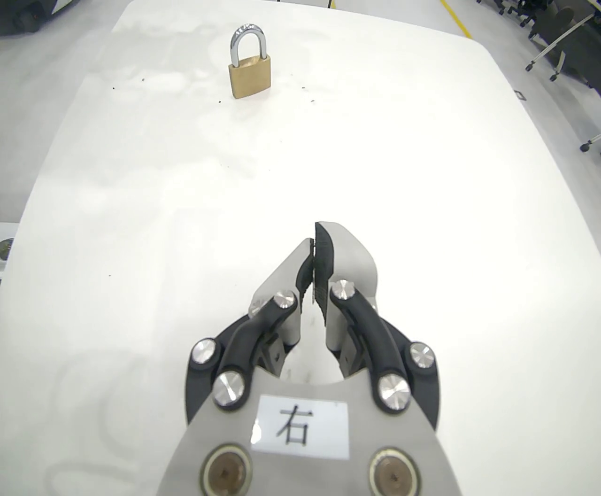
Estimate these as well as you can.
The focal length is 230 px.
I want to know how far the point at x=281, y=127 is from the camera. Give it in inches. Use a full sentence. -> The point at x=281, y=127 appears at a camera distance of 9.0 inches.
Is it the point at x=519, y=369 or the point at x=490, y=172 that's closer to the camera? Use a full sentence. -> Between the point at x=519, y=369 and the point at x=490, y=172, the one that comes first in depth is the point at x=519, y=369.
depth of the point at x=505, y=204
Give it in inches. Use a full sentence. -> The point at x=505, y=204 has a depth from the camera of 9.0 inches.
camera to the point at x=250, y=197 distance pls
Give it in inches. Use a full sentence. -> In camera coordinates, the point at x=250, y=197 has a depth of 7.6 inches.
